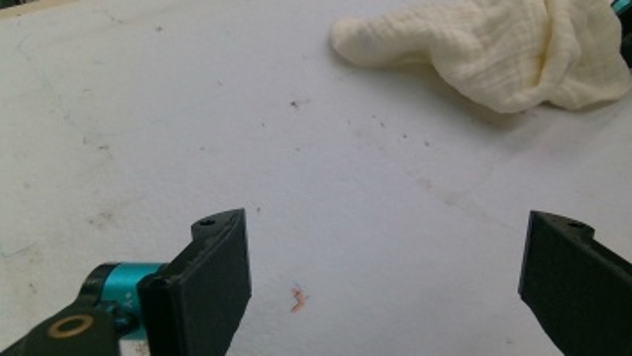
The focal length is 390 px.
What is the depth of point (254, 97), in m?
0.256
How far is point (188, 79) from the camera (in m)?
0.267
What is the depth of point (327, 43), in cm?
30.3
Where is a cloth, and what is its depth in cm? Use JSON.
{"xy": [525, 52], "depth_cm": 23.3}
